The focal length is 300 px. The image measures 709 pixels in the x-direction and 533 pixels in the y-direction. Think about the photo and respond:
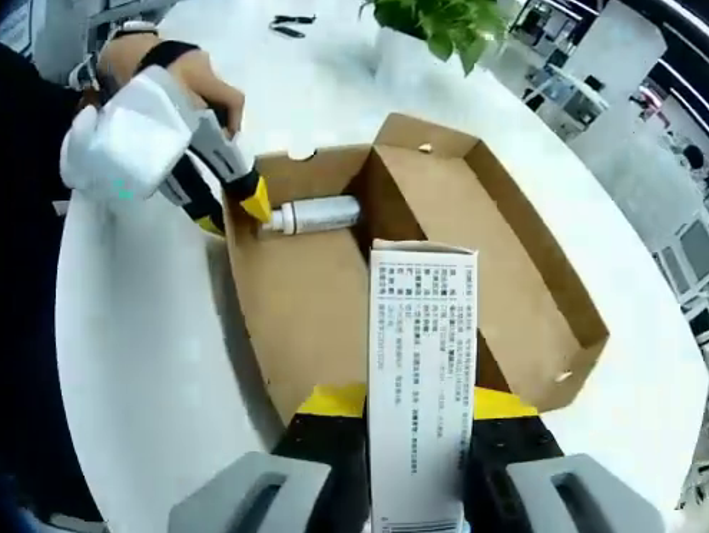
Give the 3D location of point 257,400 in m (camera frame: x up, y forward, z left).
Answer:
(-0.115, 0.235, 0.088)

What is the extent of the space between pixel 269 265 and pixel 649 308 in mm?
745

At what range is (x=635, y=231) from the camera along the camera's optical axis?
0.624m

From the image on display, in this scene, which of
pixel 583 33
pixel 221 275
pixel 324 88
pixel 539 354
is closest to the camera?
pixel 539 354

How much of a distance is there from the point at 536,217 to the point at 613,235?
46.3cm

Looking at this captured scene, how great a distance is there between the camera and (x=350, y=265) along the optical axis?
323 mm

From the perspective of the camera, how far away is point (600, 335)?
24.3 cm

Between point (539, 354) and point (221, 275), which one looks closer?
point (539, 354)

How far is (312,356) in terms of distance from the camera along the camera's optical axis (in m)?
0.265

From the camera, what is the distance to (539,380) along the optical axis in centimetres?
20.6

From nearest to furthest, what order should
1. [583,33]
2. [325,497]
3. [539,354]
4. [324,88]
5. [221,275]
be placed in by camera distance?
[325,497]
[539,354]
[221,275]
[324,88]
[583,33]

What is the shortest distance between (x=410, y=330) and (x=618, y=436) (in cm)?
46.8

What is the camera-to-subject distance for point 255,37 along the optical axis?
62.1cm

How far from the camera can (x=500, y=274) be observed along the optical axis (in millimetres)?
263

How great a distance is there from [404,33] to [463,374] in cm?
65.4

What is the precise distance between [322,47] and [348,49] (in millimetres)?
75

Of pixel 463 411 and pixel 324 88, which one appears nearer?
pixel 463 411

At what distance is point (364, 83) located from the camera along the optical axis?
1.837ft

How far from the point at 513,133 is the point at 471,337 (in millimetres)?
740

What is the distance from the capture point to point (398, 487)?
68mm

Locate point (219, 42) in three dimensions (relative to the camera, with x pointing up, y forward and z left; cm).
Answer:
(57.8, 57.9, 39.1)

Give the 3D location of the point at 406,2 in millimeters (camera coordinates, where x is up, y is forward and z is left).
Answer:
(481, 386, -70)

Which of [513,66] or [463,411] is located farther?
[513,66]
